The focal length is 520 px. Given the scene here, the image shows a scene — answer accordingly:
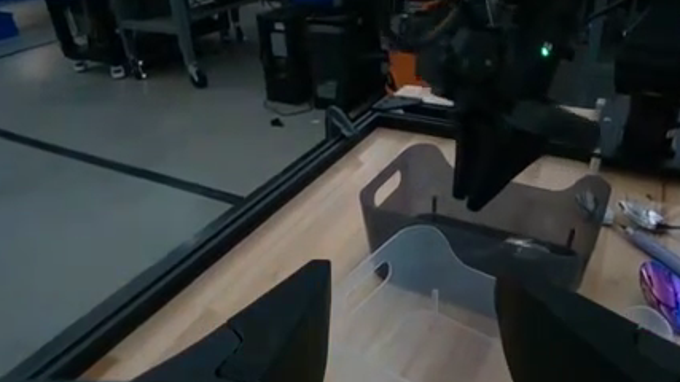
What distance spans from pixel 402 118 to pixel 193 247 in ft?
1.26

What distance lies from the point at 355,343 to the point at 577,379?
0.35 m

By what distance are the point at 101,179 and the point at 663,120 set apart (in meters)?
2.53

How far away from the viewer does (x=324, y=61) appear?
304.9 cm

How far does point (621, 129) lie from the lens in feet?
2.09

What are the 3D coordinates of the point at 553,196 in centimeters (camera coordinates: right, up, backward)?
(20.8, -0.5, -48.8)

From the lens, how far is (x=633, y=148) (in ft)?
2.00

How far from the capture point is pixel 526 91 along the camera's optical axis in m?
0.36

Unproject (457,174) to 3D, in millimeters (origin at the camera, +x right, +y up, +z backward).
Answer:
(103, 14, -441)

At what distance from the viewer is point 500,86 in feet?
1.18

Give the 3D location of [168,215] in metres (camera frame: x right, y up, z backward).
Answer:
(-0.728, -0.106, -2.247)

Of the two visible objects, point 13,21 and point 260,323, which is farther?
point 13,21

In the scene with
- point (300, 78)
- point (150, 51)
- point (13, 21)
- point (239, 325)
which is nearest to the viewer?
point (239, 325)

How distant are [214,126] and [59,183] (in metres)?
0.85

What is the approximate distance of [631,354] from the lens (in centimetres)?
6.3

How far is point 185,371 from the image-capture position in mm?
62

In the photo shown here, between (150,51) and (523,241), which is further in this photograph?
(150,51)

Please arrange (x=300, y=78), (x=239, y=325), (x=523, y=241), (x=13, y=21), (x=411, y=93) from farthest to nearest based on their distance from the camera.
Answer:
(x=13, y=21) → (x=300, y=78) → (x=411, y=93) → (x=523, y=241) → (x=239, y=325)

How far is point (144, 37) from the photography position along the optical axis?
154.85 inches

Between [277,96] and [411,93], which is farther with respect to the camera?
[277,96]

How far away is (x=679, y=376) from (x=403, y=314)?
0.39 meters

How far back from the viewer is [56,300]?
5.982 ft

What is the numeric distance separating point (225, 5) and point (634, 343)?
420.5 centimetres
